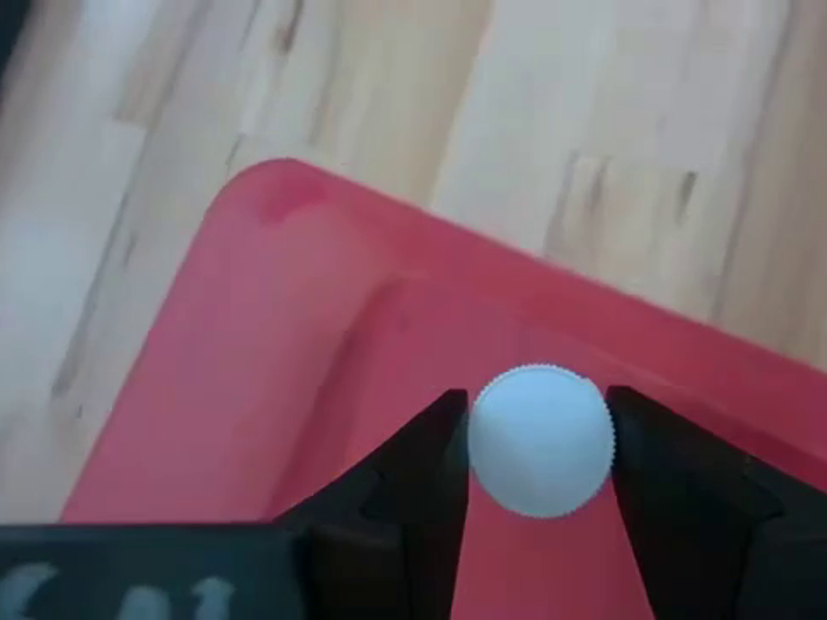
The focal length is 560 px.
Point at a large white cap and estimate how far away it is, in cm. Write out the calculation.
Position in the image: (538, 421)
Edges: (540, 365), (540, 517)
Span in the image = 517 - 365 = 152 px
Real span ≈ 2.6 cm
Distance = focal length × real span / span in the image = 560 × 2.6 / 152 = 9.6 cm
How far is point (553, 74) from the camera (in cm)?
18.6
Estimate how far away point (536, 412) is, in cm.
9.8
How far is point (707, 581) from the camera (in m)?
0.07
